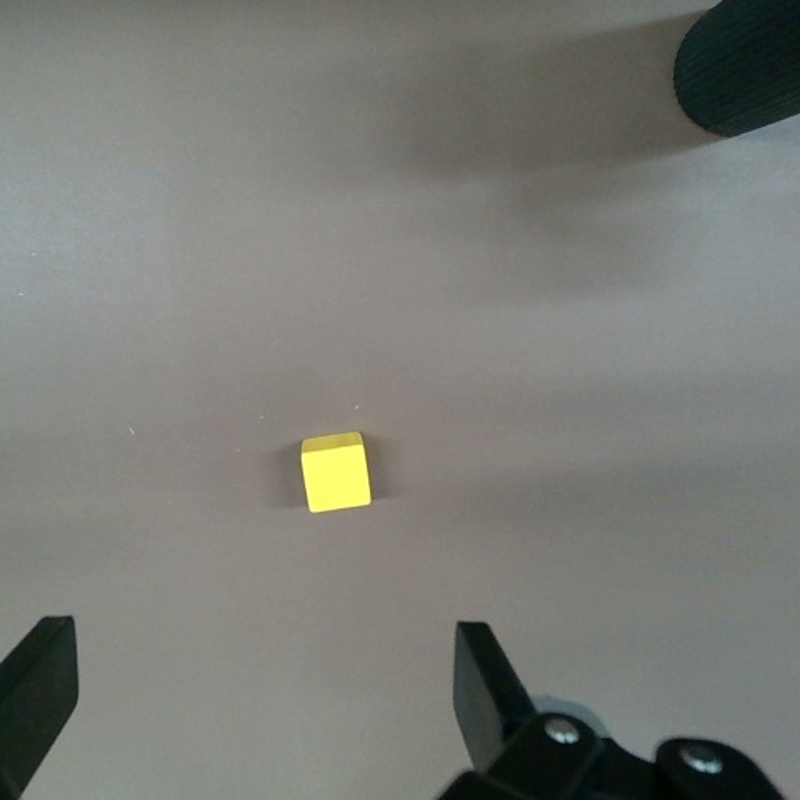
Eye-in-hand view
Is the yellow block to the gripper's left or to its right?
right
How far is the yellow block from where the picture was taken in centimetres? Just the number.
49.5
